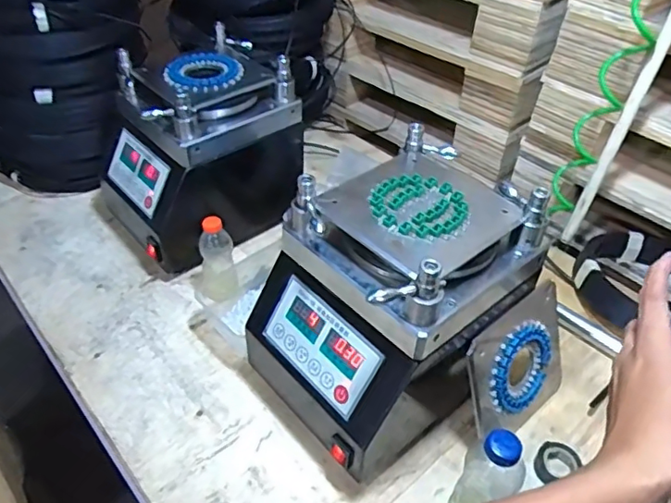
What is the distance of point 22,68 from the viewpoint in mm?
906

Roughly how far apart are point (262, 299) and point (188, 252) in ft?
0.86

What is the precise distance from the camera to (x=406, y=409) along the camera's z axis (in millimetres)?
729

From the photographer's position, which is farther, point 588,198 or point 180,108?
point 588,198

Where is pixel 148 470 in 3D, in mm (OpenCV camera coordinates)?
(-226, 264, 657)

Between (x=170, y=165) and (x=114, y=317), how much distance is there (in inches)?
9.81

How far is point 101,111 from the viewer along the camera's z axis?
1062 mm

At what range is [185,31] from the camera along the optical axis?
1.21 meters

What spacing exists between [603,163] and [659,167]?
0.652 feet

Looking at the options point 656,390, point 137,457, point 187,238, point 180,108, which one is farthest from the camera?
point 187,238

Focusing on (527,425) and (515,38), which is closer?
(527,425)

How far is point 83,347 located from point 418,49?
93.0cm

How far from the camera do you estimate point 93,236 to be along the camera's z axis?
0.97 meters

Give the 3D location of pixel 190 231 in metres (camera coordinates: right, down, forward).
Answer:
(-0.235, -0.032, 0.883)

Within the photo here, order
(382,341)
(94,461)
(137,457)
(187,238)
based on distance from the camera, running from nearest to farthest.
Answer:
1. (382,341)
2. (137,457)
3. (187,238)
4. (94,461)

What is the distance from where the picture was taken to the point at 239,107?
813 mm

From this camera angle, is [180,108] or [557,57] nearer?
[180,108]

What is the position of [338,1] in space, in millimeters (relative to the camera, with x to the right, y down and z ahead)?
(5, -554, 1226)

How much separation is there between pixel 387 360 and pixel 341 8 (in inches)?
36.82

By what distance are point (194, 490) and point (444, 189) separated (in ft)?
1.49

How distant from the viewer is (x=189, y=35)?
3.981 feet

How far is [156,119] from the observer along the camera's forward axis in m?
0.79

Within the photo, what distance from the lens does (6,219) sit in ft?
3.30
